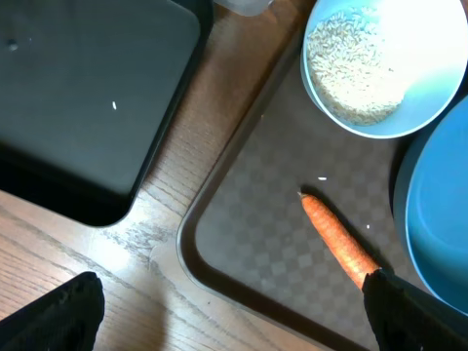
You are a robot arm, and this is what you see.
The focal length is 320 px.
How far left or right of the fingertips is the brown serving tray at (x=255, y=256)? Use meters. Reply in plain English.
0.022 m to the right, approximately.
How far left or right of the fingertips is the black tray at (x=18, y=58)? Use meters. Reply in plain English.
0.165 m to the left, approximately.
How far left or right of the fingertips is the rice at (x=360, y=87)? Use meters. Reply in plain English.
0.100 m to the right, approximately.
How far left or right of the fingertips is the carrot at (x=358, y=263)? Use meters. Reply in plain English.
0.107 m to the right, approximately.
Robot, how far forward along the approach axis is the black tray at (x=18, y=58) from your fingertips? Use meters. Reply in plain English.
Estimated 0.186 m.
Quick check: fingertips to the carrot at (x=358, y=263), along the approach axis, how far? Use meters. Reply in plain English.
0.135 m in the pointing direction.
